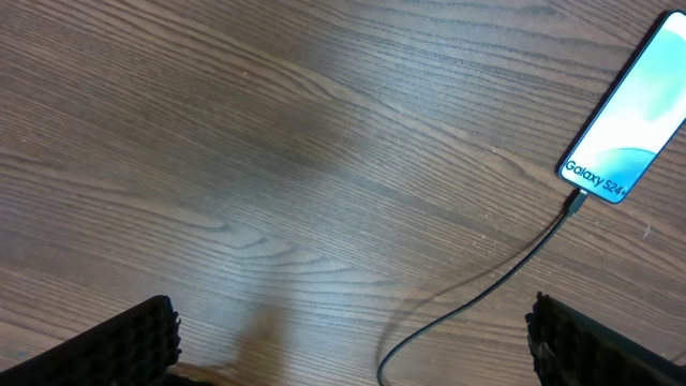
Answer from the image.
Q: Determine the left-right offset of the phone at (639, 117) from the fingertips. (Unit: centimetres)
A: Right: 26.4 cm
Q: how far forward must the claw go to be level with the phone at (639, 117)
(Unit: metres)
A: About 0.236 m
